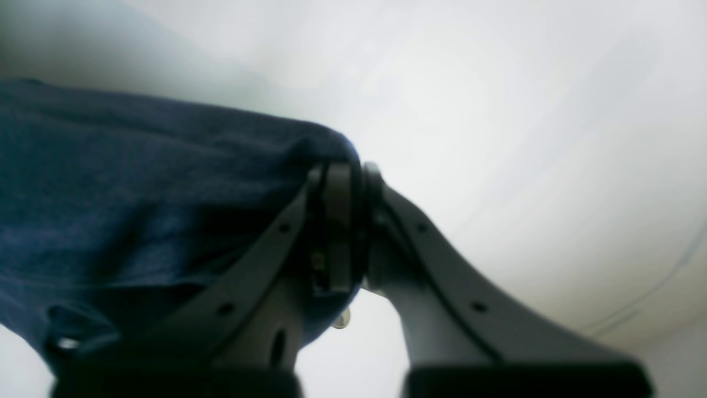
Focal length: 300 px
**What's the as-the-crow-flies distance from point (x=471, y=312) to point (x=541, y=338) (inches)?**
0.5 in

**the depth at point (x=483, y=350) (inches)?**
1.9 in

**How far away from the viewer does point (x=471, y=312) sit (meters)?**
0.057 m

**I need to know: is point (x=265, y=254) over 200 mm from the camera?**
Nope

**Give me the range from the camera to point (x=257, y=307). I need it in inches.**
2.4 in

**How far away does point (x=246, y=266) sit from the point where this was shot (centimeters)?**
7.1 cm

